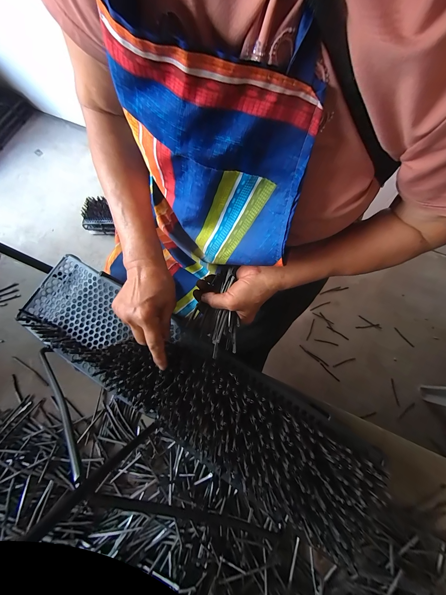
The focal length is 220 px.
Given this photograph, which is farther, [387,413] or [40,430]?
[387,413]

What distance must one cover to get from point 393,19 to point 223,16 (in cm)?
9.2

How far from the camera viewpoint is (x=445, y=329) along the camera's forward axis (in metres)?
0.919

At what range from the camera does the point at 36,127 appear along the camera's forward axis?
132.4 cm

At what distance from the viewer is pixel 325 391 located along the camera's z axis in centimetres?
87.1

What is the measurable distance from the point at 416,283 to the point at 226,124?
124.3cm

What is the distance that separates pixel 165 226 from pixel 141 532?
0.494m

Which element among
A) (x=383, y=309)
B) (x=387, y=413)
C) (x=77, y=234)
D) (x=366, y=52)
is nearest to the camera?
(x=366, y=52)

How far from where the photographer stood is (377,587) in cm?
31.0

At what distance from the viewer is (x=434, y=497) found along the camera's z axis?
1.143 ft

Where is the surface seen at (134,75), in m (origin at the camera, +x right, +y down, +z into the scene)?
(-0.057, -0.143, 0.141)

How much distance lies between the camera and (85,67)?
0.225 meters

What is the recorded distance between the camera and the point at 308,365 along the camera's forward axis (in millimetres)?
921

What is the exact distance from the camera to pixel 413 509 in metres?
0.345

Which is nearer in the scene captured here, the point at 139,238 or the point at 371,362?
the point at 139,238

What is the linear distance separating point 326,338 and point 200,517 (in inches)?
31.28

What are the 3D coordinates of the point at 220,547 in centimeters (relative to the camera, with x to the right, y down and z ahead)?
(-0.4, 38.0, 33.3)

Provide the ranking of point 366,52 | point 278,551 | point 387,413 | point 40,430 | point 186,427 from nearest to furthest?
point 366,52
point 186,427
point 278,551
point 40,430
point 387,413

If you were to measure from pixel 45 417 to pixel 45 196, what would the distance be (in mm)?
1320

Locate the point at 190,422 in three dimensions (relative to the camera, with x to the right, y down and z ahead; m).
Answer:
(-0.044, 0.169, 0.297)

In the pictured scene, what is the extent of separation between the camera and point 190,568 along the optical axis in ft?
1.066

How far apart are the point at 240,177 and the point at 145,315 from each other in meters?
0.186

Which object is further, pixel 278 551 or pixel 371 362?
pixel 371 362
